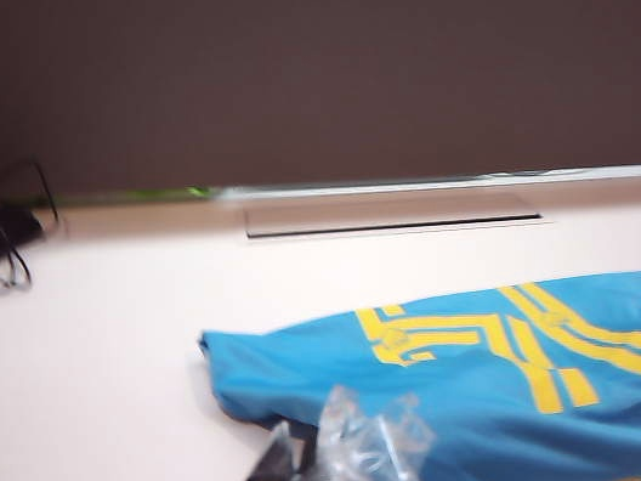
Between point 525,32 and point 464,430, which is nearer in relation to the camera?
point 464,430

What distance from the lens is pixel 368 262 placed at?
591 millimetres

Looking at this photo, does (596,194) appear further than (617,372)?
Yes

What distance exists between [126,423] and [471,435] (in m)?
0.231

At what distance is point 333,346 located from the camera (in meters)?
0.429

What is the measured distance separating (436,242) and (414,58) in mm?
250

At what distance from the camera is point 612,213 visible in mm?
698

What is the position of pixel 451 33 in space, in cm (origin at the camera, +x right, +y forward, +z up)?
(16.7, 69.6, 26.5)

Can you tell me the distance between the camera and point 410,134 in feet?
2.495

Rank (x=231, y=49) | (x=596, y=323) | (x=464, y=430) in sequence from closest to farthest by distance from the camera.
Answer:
(x=464, y=430) < (x=596, y=323) < (x=231, y=49)

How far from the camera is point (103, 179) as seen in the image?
2.472ft

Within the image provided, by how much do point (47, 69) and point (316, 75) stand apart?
0.319 meters

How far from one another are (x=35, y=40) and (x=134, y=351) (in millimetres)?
410

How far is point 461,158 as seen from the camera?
0.786m

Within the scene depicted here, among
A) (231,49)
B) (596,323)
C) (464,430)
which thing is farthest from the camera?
(231,49)

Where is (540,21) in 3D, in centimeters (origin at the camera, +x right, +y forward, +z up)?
(28.5, 69.8, 28.4)

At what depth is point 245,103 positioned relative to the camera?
2.357 ft

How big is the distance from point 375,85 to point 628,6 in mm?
345

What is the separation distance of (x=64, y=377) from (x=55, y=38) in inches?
16.33

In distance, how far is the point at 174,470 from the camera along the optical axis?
1.131ft

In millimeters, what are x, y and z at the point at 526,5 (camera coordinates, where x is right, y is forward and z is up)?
(262, 687, 299)

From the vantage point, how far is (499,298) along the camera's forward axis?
483 mm

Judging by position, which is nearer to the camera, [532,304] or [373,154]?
[532,304]
